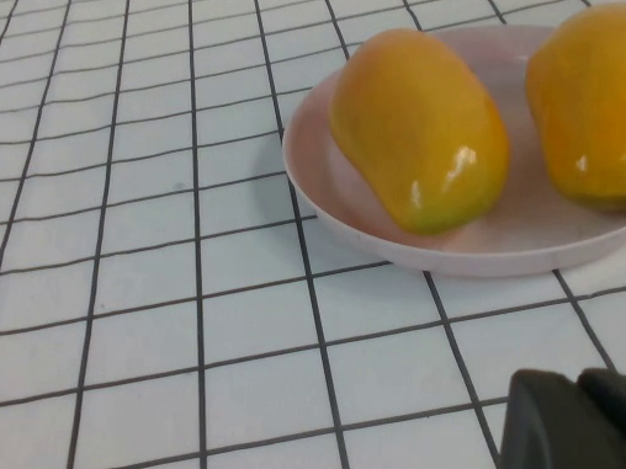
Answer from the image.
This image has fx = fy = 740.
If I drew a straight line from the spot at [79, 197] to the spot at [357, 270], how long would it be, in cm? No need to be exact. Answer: roughly 16 cm
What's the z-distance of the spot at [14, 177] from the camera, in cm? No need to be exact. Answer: It's 41 cm away.
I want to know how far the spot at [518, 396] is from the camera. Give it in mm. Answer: Maybe 105 mm.
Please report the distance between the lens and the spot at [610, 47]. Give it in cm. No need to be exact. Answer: Around 31 cm.
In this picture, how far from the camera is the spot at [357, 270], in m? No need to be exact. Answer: It's about 0.31 m away.
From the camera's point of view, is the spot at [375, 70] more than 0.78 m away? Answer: No.
